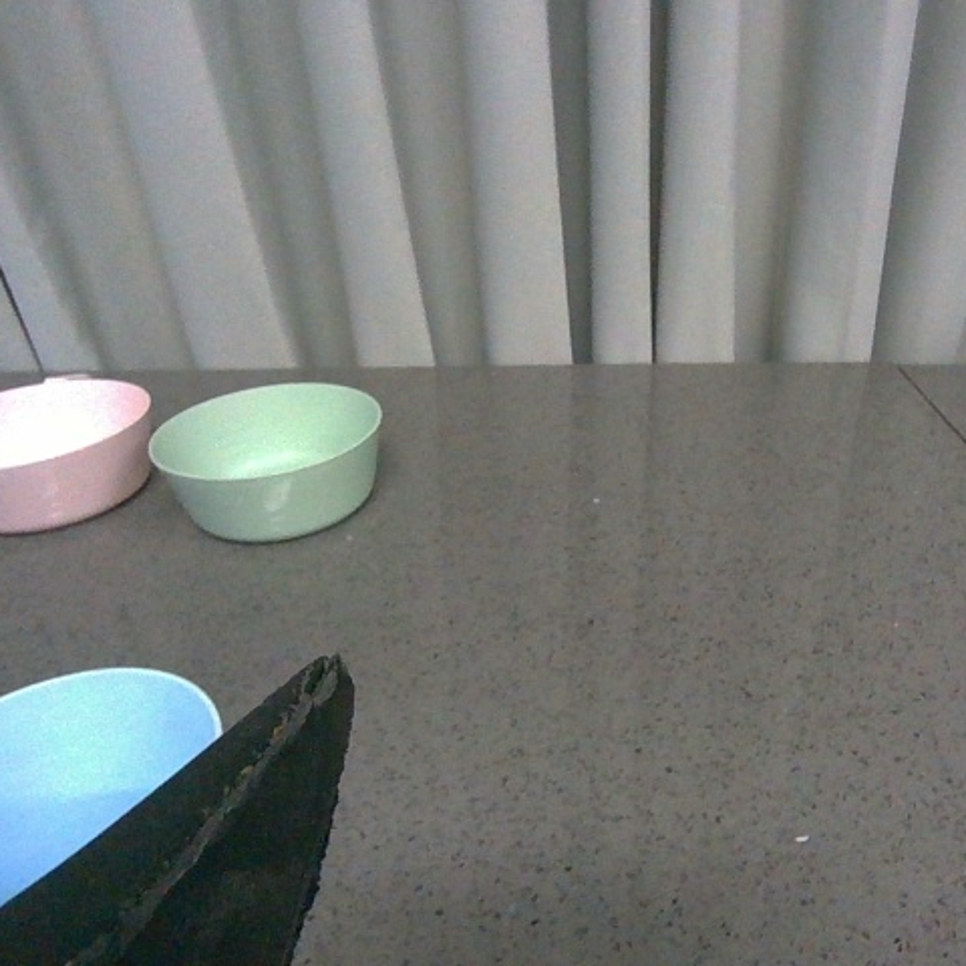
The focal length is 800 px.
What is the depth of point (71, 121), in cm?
56.9
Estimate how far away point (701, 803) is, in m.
0.272
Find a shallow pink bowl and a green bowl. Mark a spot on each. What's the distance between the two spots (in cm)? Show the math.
Shallow pink bowl: pixel (77, 453), depth ≈ 41.1 cm
Green bowl: pixel (300, 473), depth ≈ 38.9 cm
Gap across the image ≈ 12.5 cm
Depth gap = 41.1 − 38.9 = 2.2 cm
Total distance = √(gap across the image² + depth gap²) = √(12.5² + 2.2²) = 12.7 cm
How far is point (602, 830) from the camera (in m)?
0.264
